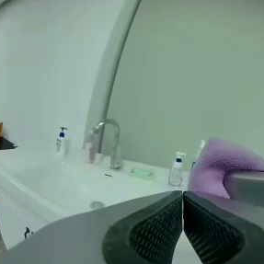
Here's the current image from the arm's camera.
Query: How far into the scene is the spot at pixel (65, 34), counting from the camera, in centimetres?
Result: Its depth is about 100.9 centimetres.
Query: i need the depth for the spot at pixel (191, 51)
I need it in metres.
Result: 0.835 metres or so.
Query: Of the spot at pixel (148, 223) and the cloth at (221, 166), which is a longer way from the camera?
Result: The cloth at (221, 166) lies farther out.
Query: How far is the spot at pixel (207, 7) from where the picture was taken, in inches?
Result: The spot at pixel (207, 7) sits about 30.5 inches away.
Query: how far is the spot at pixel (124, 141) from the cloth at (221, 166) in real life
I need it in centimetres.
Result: It comes to 91.8 centimetres.
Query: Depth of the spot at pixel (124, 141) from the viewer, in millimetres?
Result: Close to 1002 millimetres.
